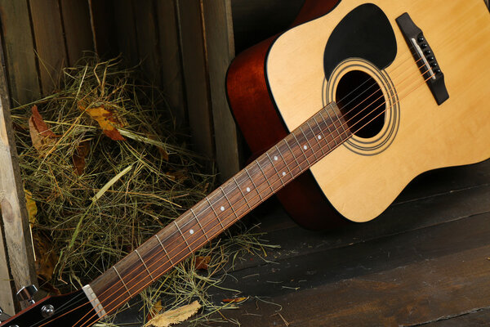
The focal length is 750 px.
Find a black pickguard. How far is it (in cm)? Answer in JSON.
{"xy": [361, 38], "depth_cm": 122.6}
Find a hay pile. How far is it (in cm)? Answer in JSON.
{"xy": [110, 181], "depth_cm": 123.9}
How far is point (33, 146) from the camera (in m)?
1.263
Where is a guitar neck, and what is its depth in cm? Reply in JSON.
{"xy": [220, 208], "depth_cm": 104.5}
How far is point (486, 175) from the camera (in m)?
1.492
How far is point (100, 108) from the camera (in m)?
1.293
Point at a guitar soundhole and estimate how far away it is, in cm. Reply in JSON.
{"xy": [361, 103], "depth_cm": 120.6}
